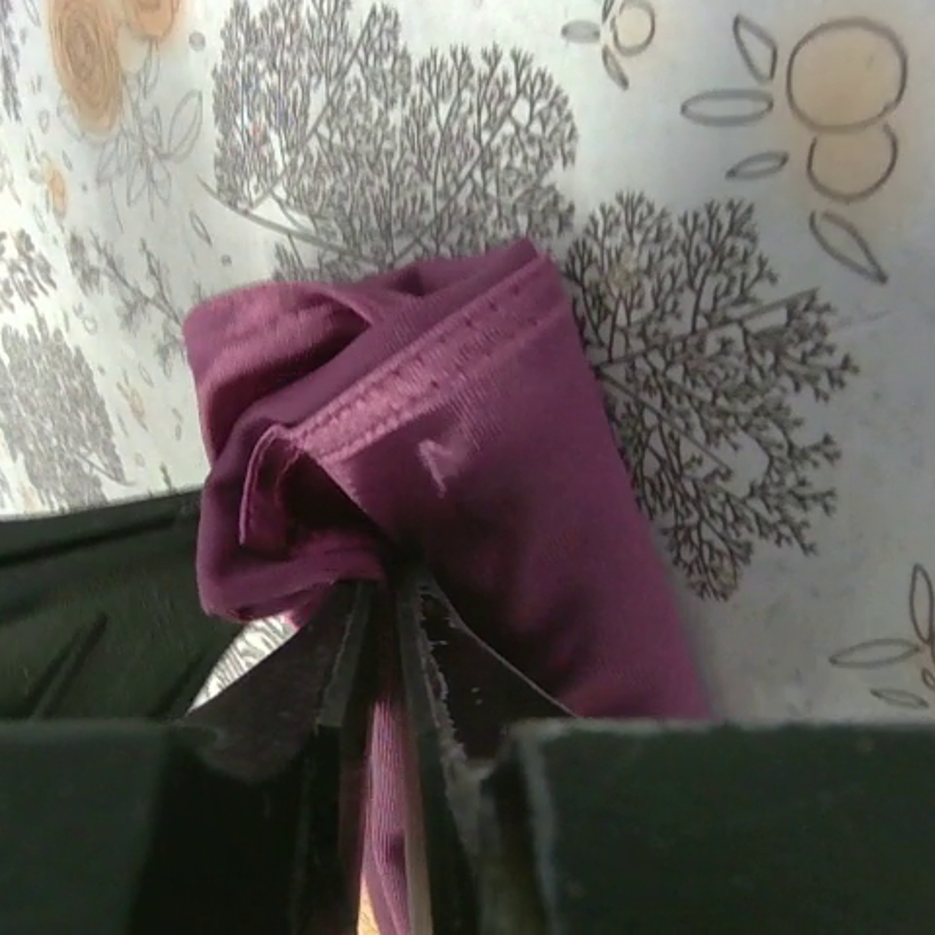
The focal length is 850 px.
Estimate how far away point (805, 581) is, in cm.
9.8
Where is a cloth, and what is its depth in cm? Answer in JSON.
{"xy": [402, 408], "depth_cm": 10.9}
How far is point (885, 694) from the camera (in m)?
0.10
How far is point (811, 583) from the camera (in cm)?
9.8
